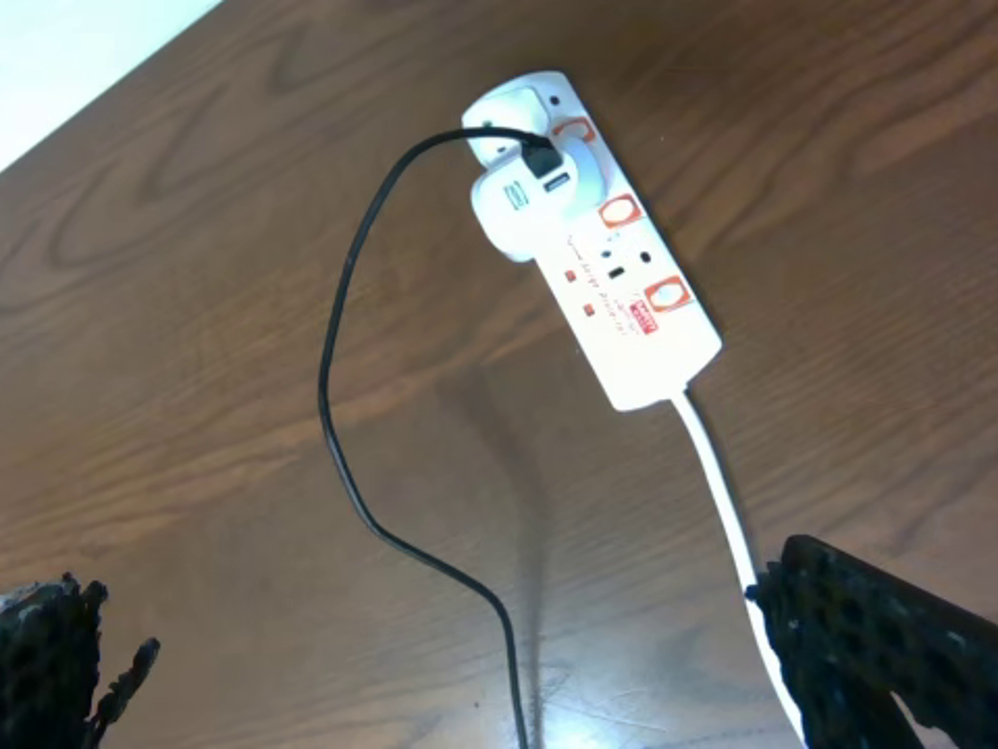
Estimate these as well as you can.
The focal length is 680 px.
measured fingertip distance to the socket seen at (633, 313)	30.6 centimetres
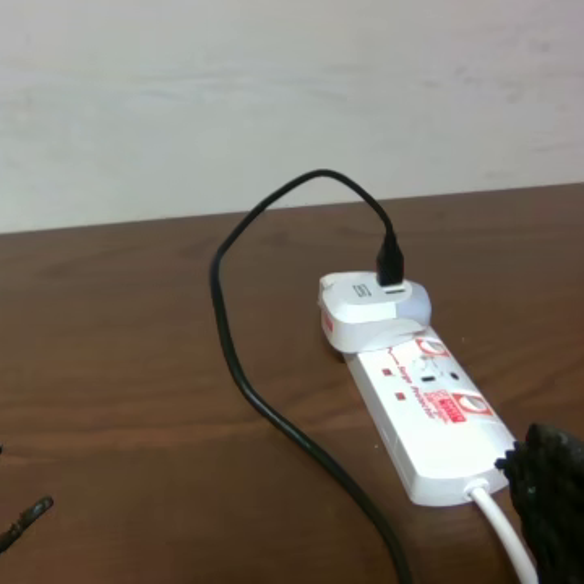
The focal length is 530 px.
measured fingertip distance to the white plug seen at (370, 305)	26.4 centimetres
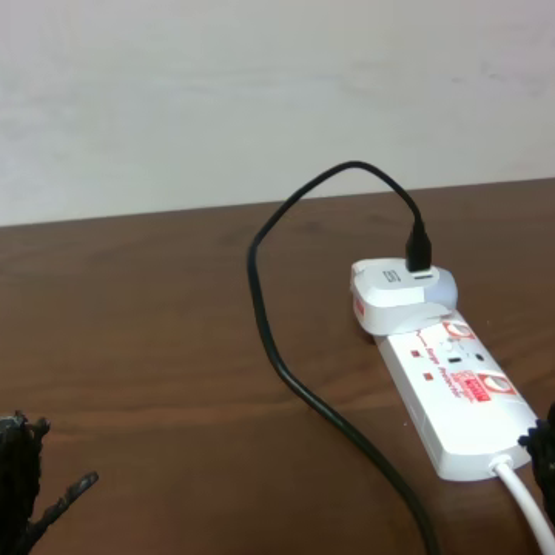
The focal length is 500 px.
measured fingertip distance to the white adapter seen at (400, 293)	26.3 centimetres
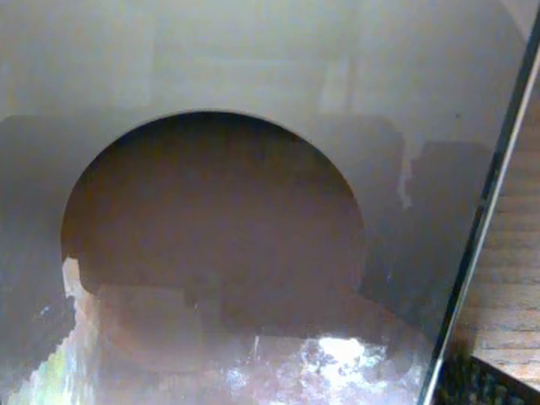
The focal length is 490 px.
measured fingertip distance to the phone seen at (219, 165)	4.6 centimetres
